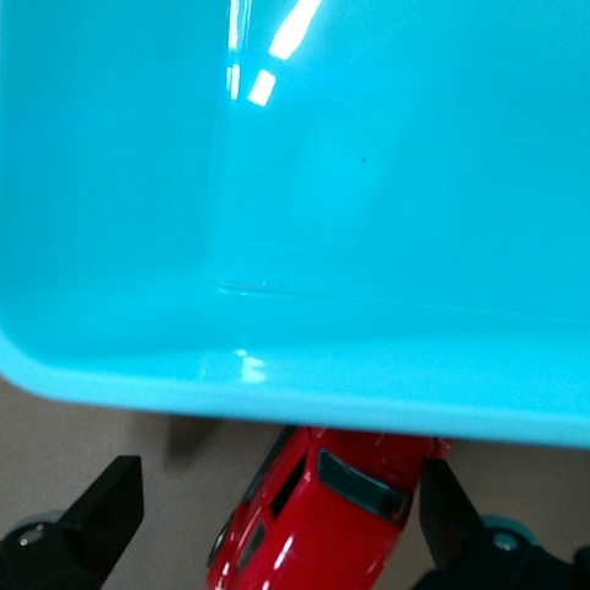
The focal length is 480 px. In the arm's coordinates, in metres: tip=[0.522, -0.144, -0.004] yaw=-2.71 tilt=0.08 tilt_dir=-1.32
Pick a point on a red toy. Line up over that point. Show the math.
Red toy: at (320, 511)
Where the gripper would land: (285, 470)
Gap right in the picture ≈ 0.011 m
Gap up in the picture ≈ -0.001 m
Picture right, in the arm's axes = (cos(yaw), sin(yaw)) = (cos(-2.71), sin(-2.71)) = (-0.908, -0.418)
Picture up, in the arm's axes = (-sin(yaw), cos(yaw)) = (0.418, -0.908)
Move = gap right × picture right + gap up × picture up = 0.011 × (-0.908, -0.418) + (-0.001) × (0.418, -0.908) = (-0.010, -0.004) m
Target = tip + move = (0.522, -0.144) + (-0.010, -0.004) = (0.512, -0.148) m
Distance to move = √((-0.010)² + (-0.004)²) = 0.011 m
Already lined up (within 0.02 m)? 0.011 < 0.02, so yes
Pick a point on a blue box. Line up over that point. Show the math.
Blue box: at (289, 369)
Where the gripper would land: (285, 470)
Gap right in the picture ≈ 0.004 m
Gap up in the picture ≈ 0.050 m
Picture right, in the arm's axes = (cos(yaw), sin(yaw)) = (cos(-2.71), sin(-2.71)) = (-0.908, -0.418)
Picture up, in the arm's axes = (-sin(yaw), cos(yaw)) = (0.418, -0.908)
Move = gap right × picture right + gap up × picture up = 0.004 × (-0.908, -0.418) + 0.050 × (0.418, -0.908) = (0.017, -0.047) m
Target = tip + move = (0.522, -0.144) + (0.017, -0.047) = (0.539, -0.191) m
Distance to move = √(0.017² + (-0.047)²) = 0.050 m
Already lined up (within 0.02 m)? 0.050 ≥ 0.02, so no
